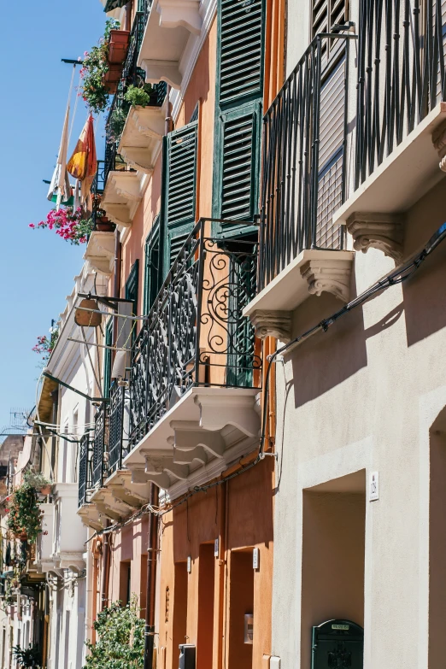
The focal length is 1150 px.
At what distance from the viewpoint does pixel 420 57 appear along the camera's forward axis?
16.1 ft

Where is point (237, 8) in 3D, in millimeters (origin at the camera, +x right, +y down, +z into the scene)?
(135, -2945, 10375)

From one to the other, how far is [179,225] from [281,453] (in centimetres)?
489

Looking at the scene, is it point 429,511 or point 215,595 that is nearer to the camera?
point 429,511

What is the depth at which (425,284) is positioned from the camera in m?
5.26

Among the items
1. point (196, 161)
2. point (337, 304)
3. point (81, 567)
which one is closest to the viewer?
point (337, 304)

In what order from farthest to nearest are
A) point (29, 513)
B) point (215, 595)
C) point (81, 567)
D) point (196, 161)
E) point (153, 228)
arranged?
point (29, 513) → point (81, 567) → point (153, 228) → point (196, 161) → point (215, 595)

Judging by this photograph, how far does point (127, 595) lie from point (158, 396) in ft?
26.8

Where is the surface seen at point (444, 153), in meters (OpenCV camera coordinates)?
(0.82, -0.67, 4.25)

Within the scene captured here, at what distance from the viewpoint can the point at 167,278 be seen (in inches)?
403

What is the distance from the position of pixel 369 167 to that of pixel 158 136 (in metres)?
9.62

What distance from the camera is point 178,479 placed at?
42.3ft

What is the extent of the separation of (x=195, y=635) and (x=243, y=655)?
1807mm

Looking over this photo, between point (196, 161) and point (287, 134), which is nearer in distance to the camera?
point (287, 134)

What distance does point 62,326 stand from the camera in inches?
1078

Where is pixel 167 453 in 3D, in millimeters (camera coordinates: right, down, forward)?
(-573, 1215, 11766)

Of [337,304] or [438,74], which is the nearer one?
[438,74]

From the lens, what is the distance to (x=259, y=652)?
849cm

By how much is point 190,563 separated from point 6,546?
1338 inches

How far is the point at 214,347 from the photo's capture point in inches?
404

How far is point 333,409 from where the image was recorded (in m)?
6.77

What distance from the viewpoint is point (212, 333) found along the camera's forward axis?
413 inches

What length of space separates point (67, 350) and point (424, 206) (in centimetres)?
2236
